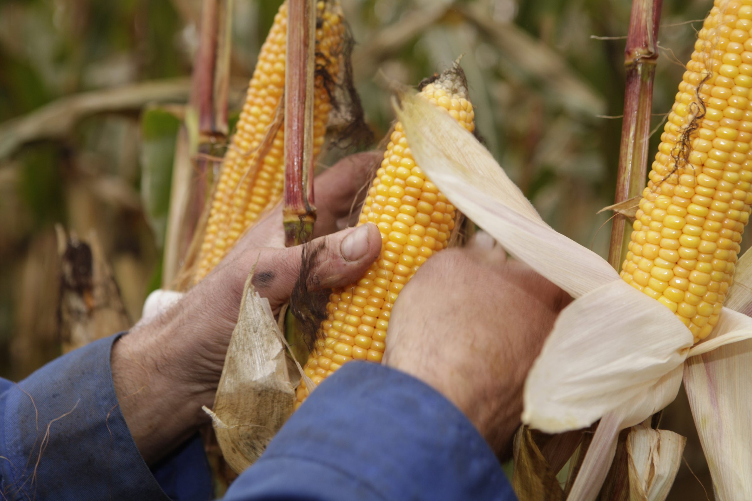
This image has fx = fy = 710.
Input: The corn husk at (252, 384) is how far from the camera? Use cm. Tell me briefly.
Output: 34.3 cm from the camera.
Input: Give me the width of the corn cob at (401, 243), please. Use cm. Tell me briefly.
Output: Around 3.9 cm across.
